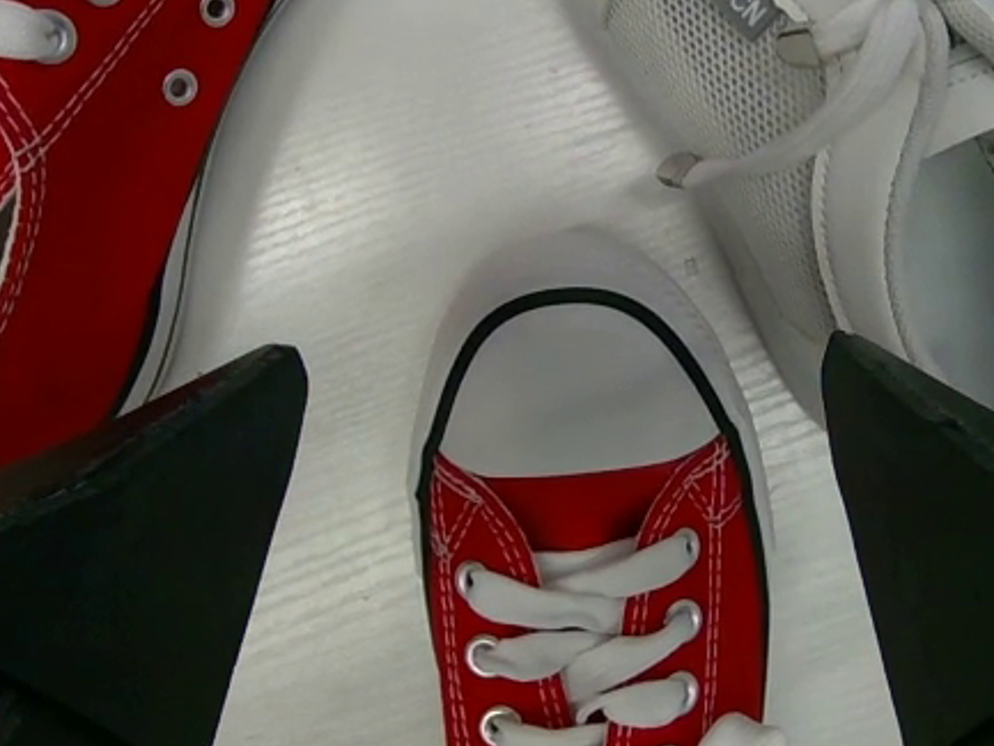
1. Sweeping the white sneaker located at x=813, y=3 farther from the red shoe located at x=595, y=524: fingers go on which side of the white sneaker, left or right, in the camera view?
left
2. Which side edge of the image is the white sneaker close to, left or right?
right
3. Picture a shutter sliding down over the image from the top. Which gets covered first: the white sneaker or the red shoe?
the white sneaker
